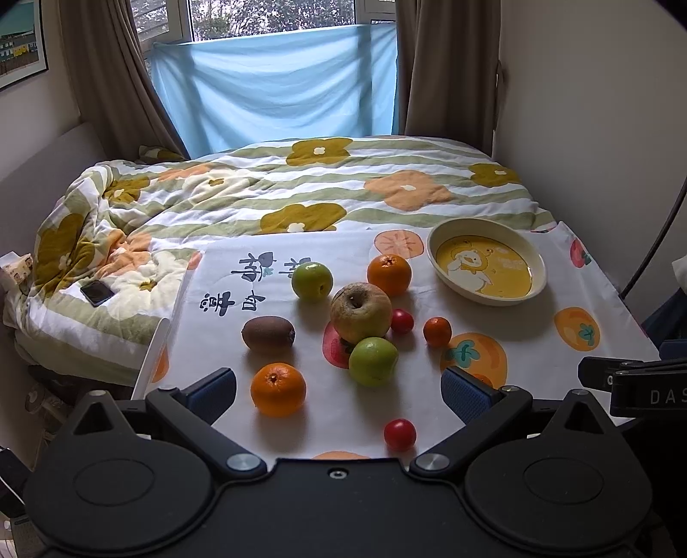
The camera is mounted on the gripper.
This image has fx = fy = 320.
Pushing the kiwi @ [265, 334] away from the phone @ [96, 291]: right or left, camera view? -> right
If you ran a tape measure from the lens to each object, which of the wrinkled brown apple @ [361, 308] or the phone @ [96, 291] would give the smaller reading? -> the wrinkled brown apple
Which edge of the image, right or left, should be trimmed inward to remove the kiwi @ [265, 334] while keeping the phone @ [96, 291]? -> right
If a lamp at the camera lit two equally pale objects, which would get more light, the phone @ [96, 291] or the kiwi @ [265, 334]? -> the kiwi
